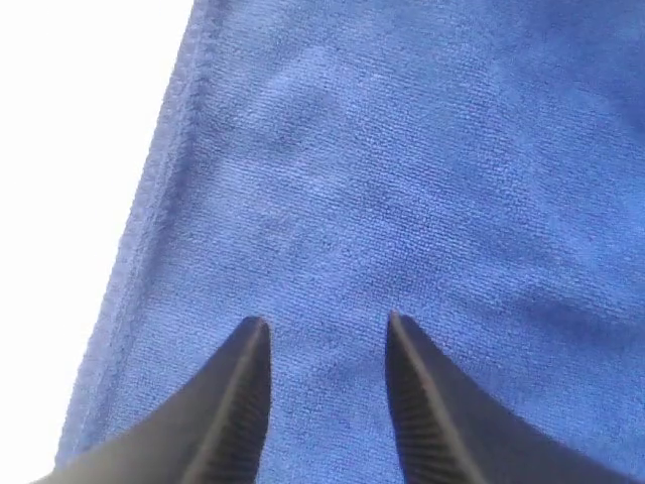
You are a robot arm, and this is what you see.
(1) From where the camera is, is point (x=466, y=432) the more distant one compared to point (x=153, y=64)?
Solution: no
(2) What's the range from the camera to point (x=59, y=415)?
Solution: 0.172 m
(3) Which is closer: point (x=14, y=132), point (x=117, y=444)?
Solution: point (x=117, y=444)
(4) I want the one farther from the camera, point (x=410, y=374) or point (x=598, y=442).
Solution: point (x=598, y=442)
